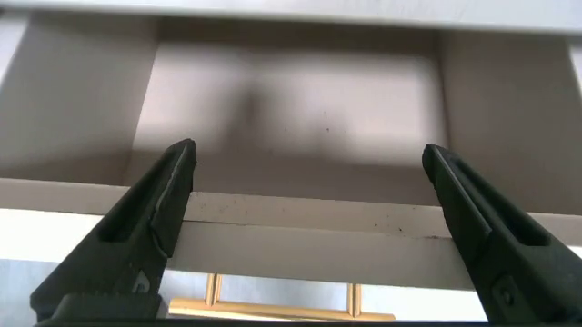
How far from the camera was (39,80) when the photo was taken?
208mm

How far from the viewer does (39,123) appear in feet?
0.693

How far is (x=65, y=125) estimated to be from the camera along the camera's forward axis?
23.5 centimetres

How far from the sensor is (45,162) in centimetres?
21.8

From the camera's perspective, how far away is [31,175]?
0.673 ft

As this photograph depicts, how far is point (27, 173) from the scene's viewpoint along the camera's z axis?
0.666ft

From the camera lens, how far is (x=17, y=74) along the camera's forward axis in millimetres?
194

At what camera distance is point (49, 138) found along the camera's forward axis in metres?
0.221

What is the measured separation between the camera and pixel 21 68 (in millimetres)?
196
